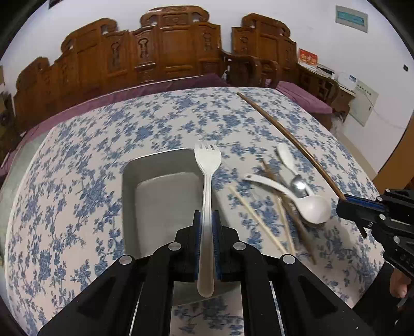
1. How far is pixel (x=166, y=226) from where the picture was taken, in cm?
21.7 cm
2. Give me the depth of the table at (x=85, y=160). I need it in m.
0.303 m
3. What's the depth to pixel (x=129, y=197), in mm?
217 mm
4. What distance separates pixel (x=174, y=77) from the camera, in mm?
1021 mm
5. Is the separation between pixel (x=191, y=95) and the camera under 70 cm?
yes
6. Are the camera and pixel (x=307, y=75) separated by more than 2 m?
no
